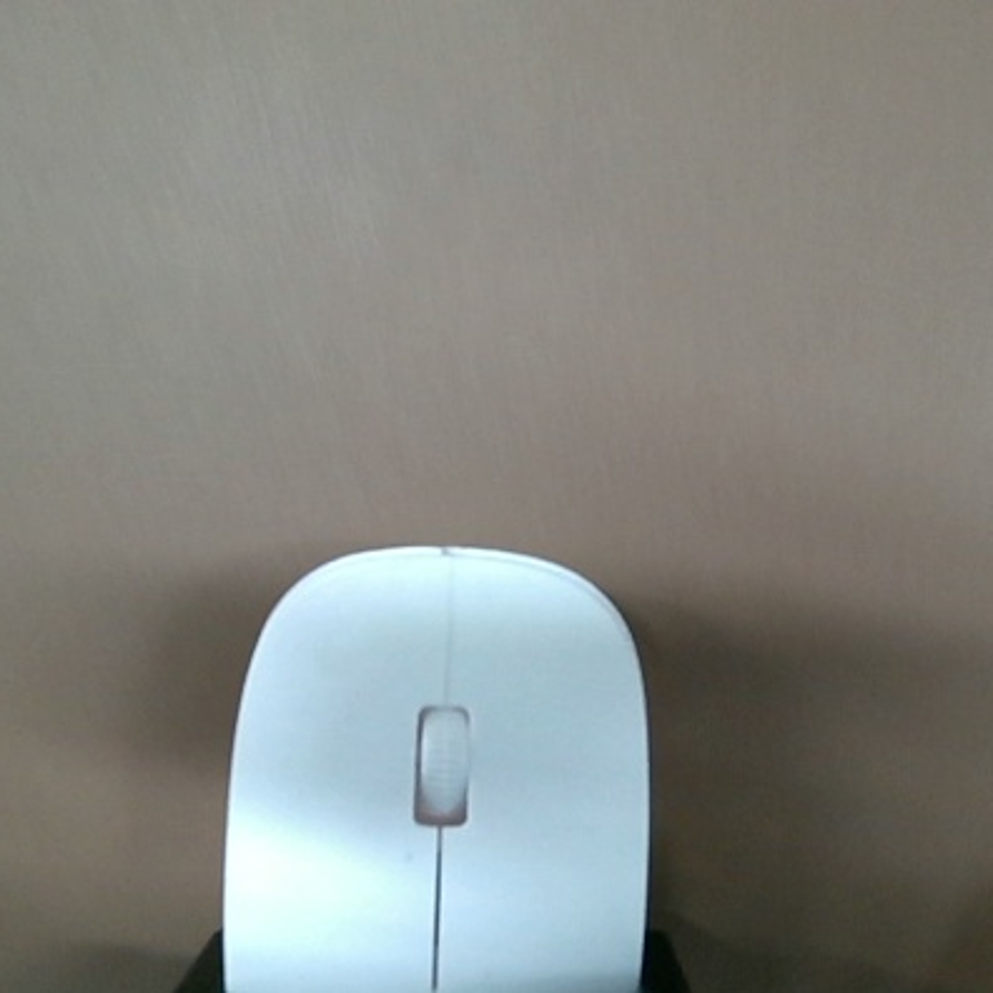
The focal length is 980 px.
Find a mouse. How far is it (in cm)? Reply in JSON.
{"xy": [437, 826], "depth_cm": 12.6}
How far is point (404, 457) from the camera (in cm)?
14.9
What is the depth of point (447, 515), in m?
0.151
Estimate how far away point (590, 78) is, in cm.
14.0
